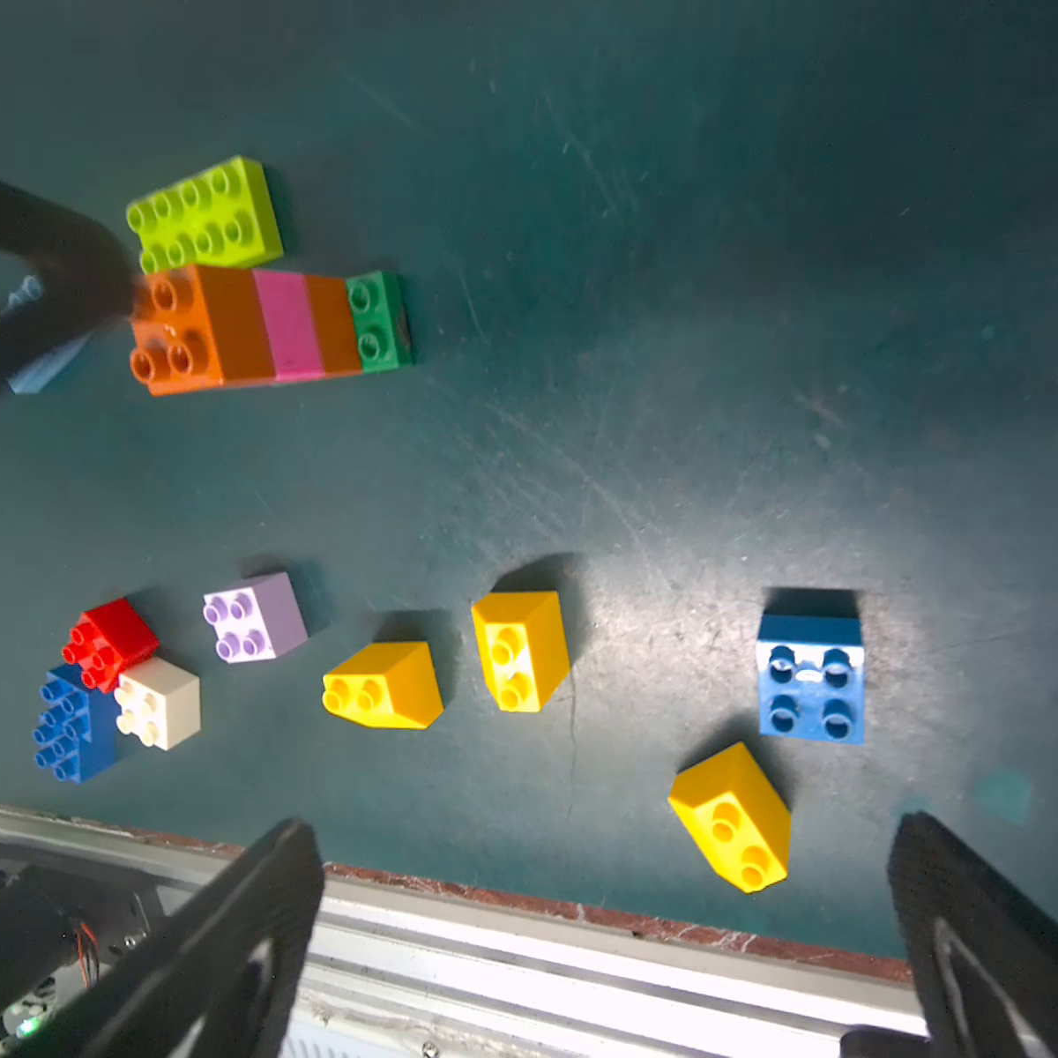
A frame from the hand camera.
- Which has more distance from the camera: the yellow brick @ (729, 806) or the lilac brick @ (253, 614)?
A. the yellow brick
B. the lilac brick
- B. the lilac brick
